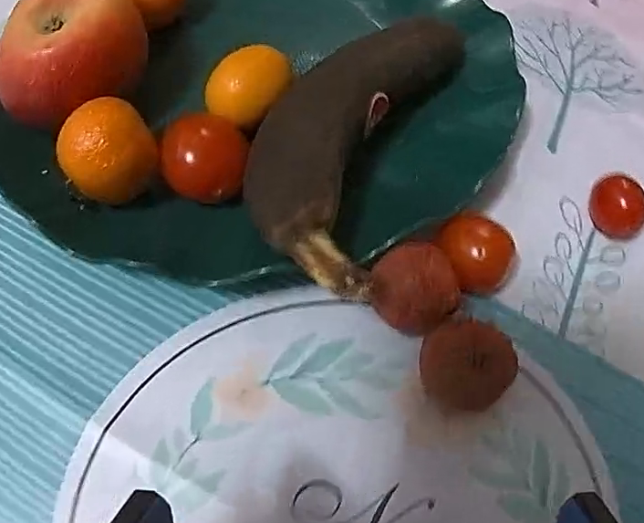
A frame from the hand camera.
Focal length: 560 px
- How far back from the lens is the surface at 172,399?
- 7.2 inches
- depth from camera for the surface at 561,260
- 8.7 inches
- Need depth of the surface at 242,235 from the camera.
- 7.7 inches
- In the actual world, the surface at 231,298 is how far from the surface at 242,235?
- 0.9 inches
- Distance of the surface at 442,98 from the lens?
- 9.6 inches
